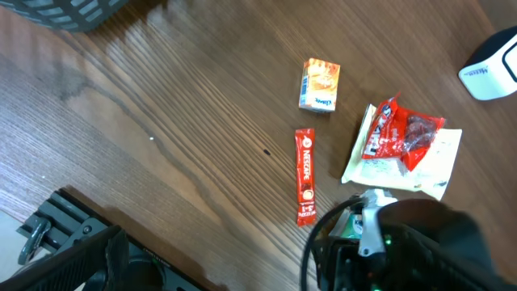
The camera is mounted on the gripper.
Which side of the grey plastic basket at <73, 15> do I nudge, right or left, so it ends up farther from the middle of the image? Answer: right
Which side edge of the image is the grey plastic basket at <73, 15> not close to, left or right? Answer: right
